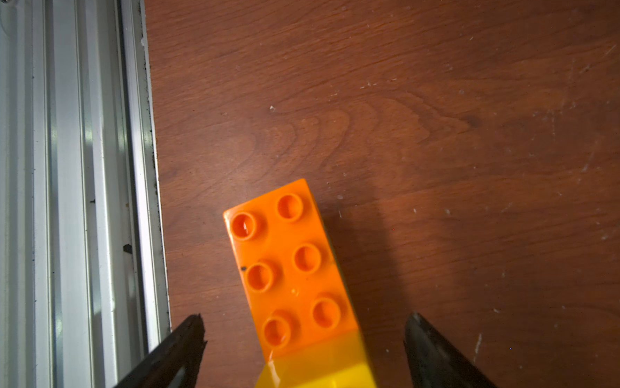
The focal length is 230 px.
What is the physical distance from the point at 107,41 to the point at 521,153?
28.9 centimetres

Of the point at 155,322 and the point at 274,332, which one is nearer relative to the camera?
the point at 274,332

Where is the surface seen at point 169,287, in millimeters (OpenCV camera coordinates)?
(-88, 55, 145)

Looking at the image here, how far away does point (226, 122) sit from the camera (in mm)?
153

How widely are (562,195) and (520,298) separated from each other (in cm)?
5.6

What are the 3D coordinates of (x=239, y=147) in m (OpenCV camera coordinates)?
(-0.046, -0.028, 0.150)

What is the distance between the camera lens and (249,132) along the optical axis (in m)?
0.15

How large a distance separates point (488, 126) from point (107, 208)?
0.24m

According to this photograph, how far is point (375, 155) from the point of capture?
5.52 inches

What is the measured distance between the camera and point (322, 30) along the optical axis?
0.501 feet

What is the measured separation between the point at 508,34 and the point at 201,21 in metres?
0.20

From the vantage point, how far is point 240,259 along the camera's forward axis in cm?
8.1

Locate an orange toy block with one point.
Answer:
[289,265]

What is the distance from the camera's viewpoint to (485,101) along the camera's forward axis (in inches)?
5.40

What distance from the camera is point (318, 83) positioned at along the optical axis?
14.9 centimetres

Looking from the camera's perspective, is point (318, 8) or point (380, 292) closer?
point (380, 292)

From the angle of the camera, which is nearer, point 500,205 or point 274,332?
point 274,332

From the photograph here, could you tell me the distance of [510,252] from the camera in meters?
0.13
